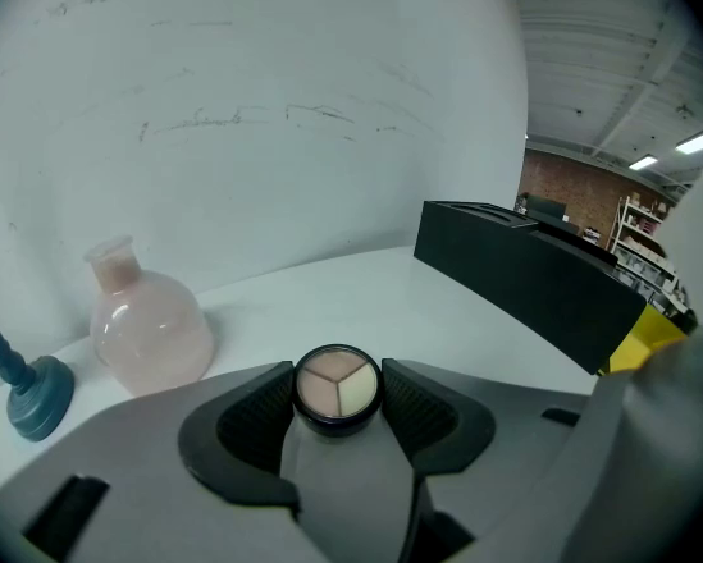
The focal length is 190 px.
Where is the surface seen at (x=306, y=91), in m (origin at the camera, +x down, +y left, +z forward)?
(-0.195, 0.043, 0.142)

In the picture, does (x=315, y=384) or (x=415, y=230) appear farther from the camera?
(x=415, y=230)

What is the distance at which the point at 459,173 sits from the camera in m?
0.405

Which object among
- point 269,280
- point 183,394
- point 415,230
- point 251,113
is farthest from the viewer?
point 415,230

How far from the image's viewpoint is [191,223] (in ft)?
0.454

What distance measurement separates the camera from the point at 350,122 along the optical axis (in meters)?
0.188

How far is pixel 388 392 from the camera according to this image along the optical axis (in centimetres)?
10.7

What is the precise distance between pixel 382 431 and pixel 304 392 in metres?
0.050

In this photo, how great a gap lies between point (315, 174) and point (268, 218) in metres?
0.073

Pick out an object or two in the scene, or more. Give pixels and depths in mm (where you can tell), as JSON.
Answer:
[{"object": "pink round bottle", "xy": [150, 325]}, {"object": "small round eyeshadow compact", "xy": [337, 387], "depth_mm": 109}]

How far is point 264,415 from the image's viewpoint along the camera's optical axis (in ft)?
0.251

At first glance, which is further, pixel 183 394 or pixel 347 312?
pixel 347 312

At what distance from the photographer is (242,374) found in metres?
0.084

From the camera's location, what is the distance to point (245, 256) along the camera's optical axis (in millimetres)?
187

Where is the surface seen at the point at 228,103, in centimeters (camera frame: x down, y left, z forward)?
(-15.4, 10.5, 10.8)

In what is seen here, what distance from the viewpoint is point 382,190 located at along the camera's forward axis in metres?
0.271

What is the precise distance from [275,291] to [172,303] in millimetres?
103

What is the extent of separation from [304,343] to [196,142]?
19.1 cm
